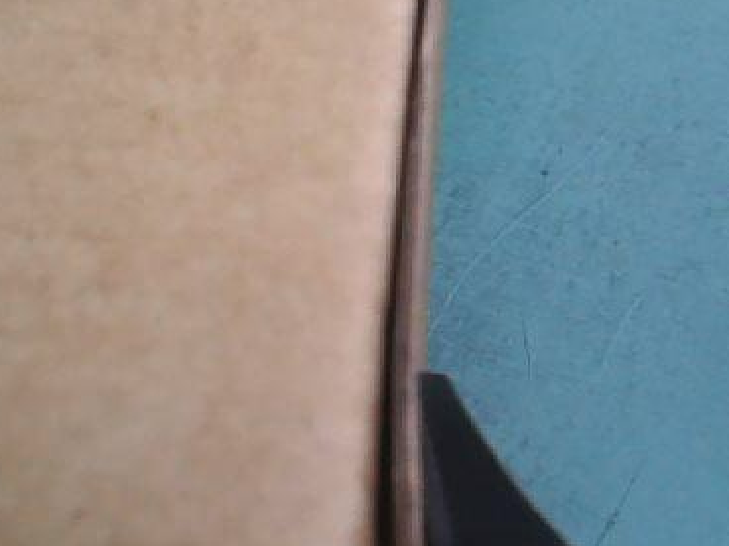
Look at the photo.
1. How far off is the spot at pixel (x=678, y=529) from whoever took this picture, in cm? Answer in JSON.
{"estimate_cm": 27.2}
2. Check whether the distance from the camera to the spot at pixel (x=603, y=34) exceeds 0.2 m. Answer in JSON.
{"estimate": true}
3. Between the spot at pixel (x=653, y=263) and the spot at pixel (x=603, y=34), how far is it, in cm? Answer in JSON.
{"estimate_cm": 8.1}
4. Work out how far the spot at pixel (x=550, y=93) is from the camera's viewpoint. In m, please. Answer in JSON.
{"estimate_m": 0.314}
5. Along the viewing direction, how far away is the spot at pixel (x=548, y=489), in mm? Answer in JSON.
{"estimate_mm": 274}
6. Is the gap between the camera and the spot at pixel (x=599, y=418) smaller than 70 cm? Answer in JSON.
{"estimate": true}
